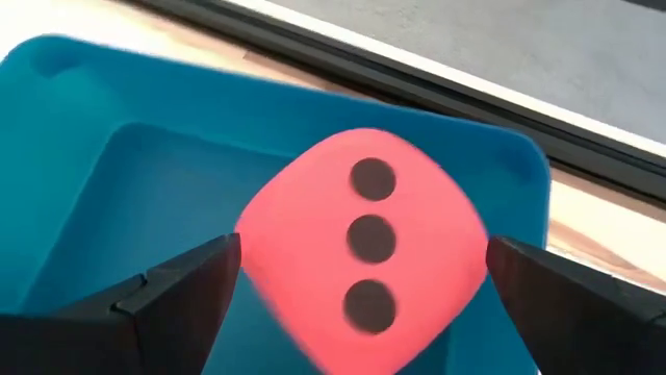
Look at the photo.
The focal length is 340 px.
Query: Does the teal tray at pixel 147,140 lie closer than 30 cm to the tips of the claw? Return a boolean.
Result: True
